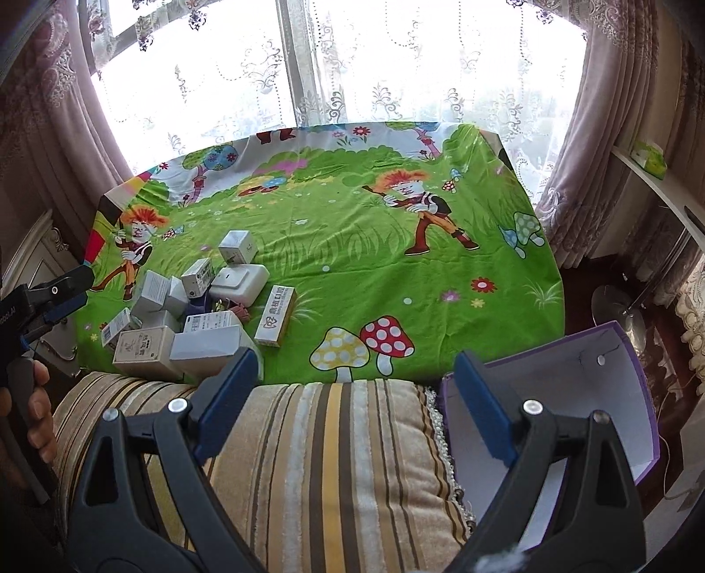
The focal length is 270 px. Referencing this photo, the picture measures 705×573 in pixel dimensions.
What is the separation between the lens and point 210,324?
27.7cm

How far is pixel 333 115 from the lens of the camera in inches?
25.33

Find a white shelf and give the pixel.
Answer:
(657, 189)

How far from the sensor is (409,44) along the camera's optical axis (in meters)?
0.511

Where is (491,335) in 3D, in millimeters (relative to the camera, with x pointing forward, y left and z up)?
(283, -158, -72)

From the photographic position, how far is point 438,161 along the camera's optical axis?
550 millimetres

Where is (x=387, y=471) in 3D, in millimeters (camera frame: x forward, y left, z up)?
(142, -20, -129)

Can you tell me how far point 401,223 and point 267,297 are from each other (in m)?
0.235

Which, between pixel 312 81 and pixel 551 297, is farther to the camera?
pixel 312 81

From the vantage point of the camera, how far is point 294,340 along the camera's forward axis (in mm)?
303

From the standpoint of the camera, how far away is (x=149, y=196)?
0.513 meters

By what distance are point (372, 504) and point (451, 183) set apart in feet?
1.718

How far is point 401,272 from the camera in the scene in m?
0.356

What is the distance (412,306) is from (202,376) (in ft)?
0.844

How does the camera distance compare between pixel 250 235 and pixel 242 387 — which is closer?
pixel 242 387

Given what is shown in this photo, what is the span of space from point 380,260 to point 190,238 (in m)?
0.370

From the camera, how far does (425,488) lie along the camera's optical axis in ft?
0.440

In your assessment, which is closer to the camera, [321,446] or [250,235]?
[321,446]

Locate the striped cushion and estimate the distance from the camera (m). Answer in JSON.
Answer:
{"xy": [322, 463], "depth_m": 0.145}
